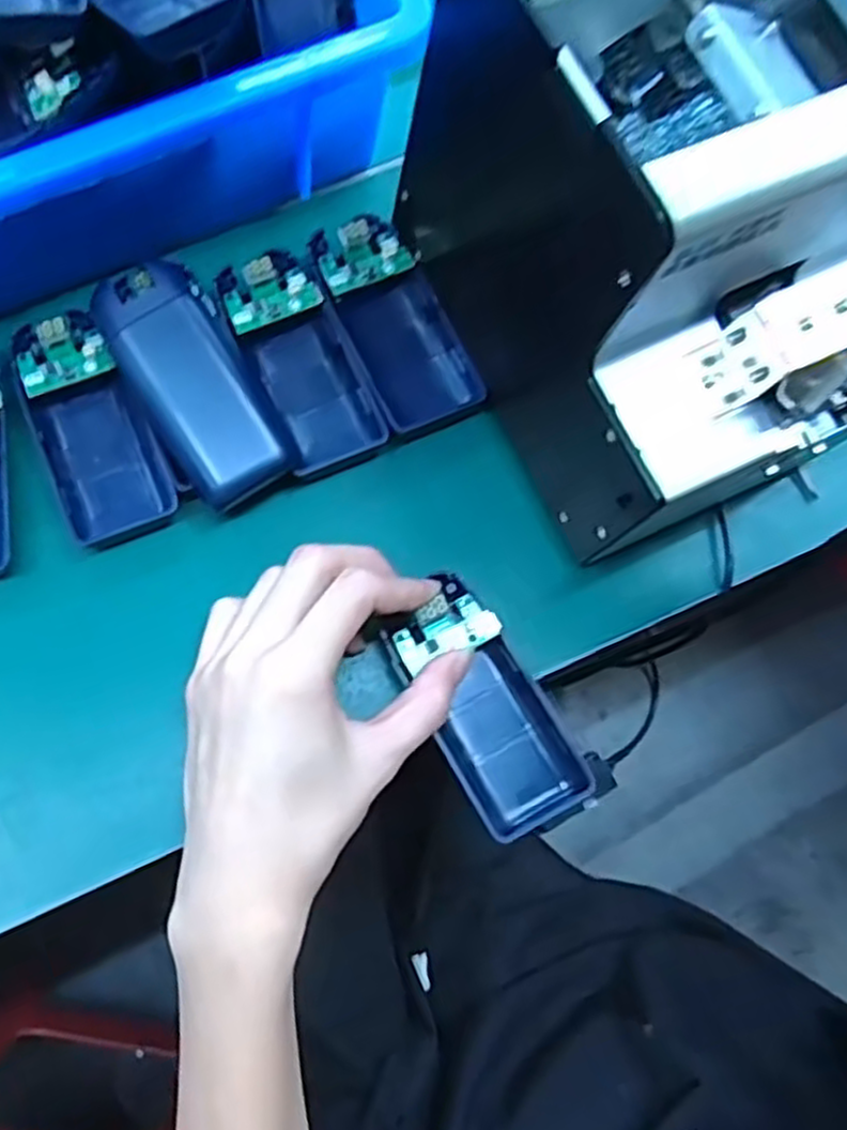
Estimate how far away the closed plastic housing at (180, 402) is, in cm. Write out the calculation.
Endpoints: (127, 270), (256, 495)
Physical size ≈ 10.8 cm
Apparent size = √((256 − 127)² + (495 − 270)²) = 259 px
Focal length ≈ 790 px
Depth = focal length × physical size ÷ apparent size = 790 × 10.8 ÷ 259 = 32.9 cm
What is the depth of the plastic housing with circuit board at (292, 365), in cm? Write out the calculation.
Endpoints: (255, 257), (348, 465)
Physical size ≈ 9.9 cm
Apparent size = √((348 − 255)² + (465 − 257)²) = 228 px
Depth = focal length × physical size ÷ apparent size = 790 × 9.9 ÷ 228 = 34.3 cm
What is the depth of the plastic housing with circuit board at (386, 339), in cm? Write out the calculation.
Endpoints: (349, 222), (446, 425)
Physical size ≈ 9.9 cm
Apparent size = √((446 − 349)² + (425 − 222)²) = 225 px
Depth = focal length × physical size ÷ apparent size = 790 × 9.9 ÷ 225 = 34.8 cm
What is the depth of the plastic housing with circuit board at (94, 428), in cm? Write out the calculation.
Endpoints: (51, 317), (137, 536)
Physical size ≈ 9.9 cm
Apparent size = √((137 − 51)² + (536 − 317)²) = 235 px
Depth = focal length × physical size ÷ apparent size = 790 × 9.9 ÷ 235 = 33.3 cm
